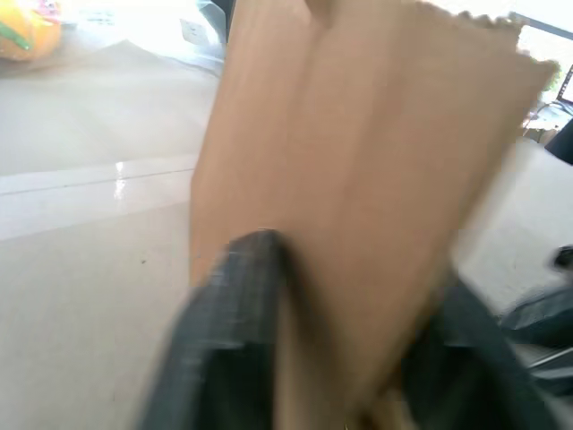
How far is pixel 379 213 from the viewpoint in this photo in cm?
6.4

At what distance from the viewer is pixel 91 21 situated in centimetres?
36.8

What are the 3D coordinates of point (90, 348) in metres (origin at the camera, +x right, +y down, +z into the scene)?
(-0.078, 0.052, 0.138)

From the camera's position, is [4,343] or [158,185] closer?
[4,343]

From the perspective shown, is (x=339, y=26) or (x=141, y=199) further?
(x=141, y=199)

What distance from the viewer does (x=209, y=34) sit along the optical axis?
43.8 cm

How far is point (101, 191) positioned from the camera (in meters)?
0.22

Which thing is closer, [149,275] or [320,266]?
[320,266]

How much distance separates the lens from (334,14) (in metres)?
0.08

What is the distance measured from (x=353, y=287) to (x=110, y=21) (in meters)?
0.47

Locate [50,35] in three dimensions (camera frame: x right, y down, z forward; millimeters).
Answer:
(-223, -171, 328)

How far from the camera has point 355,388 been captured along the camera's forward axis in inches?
2.66

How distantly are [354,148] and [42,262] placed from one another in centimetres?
16.4

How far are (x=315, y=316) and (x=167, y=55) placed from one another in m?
0.48

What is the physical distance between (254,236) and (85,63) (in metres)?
0.40

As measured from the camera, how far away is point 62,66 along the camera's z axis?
1.184 feet

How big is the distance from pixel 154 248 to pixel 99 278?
3.3 cm

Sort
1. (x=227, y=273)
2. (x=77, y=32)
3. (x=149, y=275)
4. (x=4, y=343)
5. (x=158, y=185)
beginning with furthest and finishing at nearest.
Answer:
(x=77, y=32) → (x=158, y=185) → (x=149, y=275) → (x=4, y=343) → (x=227, y=273)

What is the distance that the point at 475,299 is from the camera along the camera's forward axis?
66 mm

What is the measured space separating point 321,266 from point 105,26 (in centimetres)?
43.4

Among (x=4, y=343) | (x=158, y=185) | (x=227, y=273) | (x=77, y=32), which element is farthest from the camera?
(x=77, y=32)

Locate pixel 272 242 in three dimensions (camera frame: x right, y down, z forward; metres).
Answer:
(-0.004, 0.006, 0.084)

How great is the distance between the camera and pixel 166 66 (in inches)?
17.35
